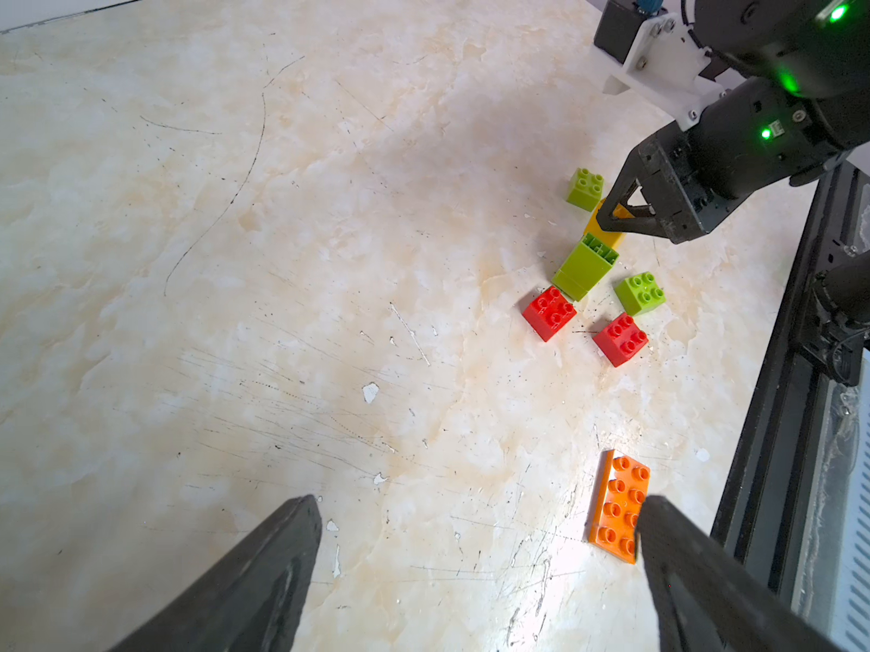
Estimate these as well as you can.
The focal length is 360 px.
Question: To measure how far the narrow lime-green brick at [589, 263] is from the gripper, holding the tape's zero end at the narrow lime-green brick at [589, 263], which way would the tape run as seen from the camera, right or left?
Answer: left

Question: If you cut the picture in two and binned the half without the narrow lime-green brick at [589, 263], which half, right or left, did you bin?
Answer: left

